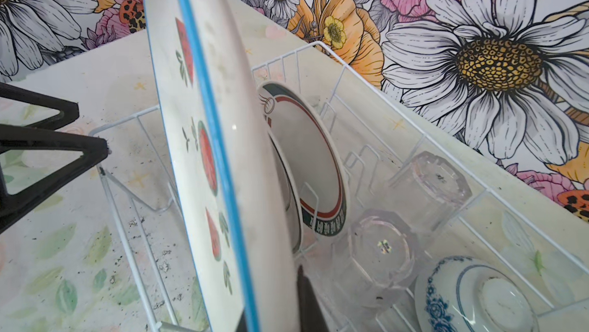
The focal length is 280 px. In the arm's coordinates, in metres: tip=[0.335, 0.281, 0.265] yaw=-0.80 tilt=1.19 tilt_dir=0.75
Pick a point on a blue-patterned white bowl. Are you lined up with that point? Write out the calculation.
Blue-patterned white bowl: at (477, 318)
Spot straight below the gripper: (277, 293)
Offset right in the picture ≈ 0.193 m
Offset up in the picture ≈ 0.023 m (as if seen from straight overhead; perspective puts the point's pixel below the landing spot)
Picture right, in the arm's axes = (cos(yaw), sin(yaw)) = (cos(-0.80), sin(-0.80)) = (0.697, -0.717)
Picture up, in the arm's axes = (-sin(yaw), cos(yaw)) = (0.717, 0.697)
Move = offset right × picture right + offset up × picture up = 0.193 × (0.697, -0.717) + 0.023 × (0.717, 0.697) = (0.151, -0.122) m
Goal = tip + move = (0.335, 0.281) + (0.151, -0.122) = (0.486, 0.159) m
Distance to move = √(0.151² + (-0.122)²) = 0.194 m
Lined up (within 0.02 m)? 0.194 ≥ 0.02, so no
